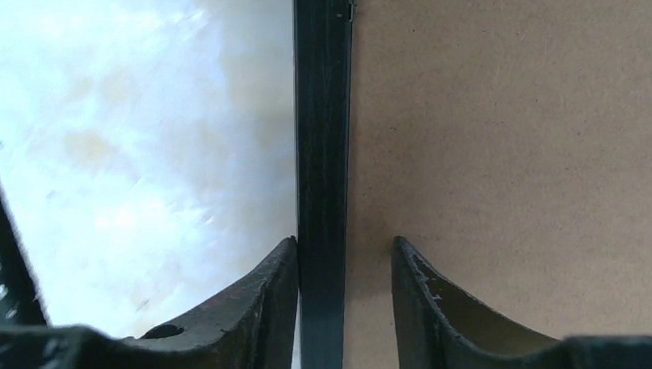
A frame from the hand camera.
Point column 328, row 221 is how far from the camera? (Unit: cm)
14.5 cm
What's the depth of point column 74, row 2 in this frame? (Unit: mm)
124 mm
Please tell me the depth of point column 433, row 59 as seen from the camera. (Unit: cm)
13.4 cm
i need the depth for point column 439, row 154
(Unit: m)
0.144 m
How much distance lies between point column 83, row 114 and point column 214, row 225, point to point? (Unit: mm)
52 mm
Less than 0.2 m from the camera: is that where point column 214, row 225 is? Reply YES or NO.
YES
